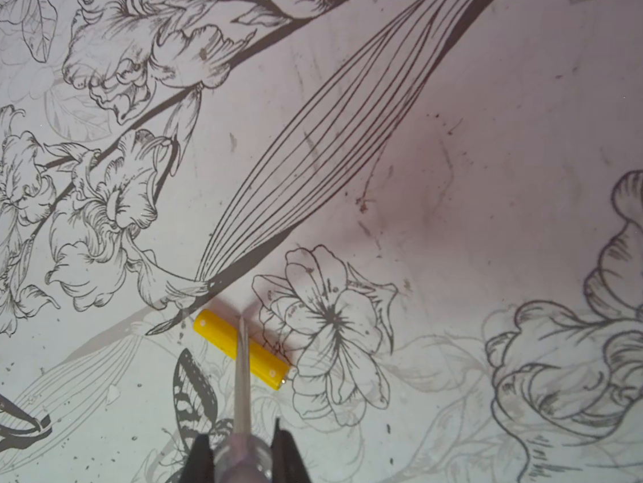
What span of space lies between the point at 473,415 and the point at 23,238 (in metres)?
0.234

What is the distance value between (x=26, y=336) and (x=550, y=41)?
27.0 cm

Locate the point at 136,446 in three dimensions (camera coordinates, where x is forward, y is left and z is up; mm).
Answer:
(176, 91, -94)

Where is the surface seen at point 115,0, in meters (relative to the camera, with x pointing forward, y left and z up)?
(0.177, 0.104, 0.114)

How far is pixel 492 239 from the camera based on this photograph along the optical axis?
0.140 m

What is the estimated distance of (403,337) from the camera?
147 millimetres

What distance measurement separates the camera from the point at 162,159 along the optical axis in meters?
0.171

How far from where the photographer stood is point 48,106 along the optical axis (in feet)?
0.618

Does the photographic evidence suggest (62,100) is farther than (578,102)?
Yes

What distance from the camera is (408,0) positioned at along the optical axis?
0.145m

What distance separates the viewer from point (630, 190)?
0.434 feet

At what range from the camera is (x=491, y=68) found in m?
0.140

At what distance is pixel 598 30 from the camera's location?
5.24 inches

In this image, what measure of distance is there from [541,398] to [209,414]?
0.122 metres

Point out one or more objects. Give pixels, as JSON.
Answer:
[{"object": "clear-handled screwdriver", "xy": [243, 472]}]

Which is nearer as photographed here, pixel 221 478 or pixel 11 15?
pixel 221 478

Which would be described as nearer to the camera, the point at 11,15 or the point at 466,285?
the point at 466,285

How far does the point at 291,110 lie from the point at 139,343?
0.406 feet
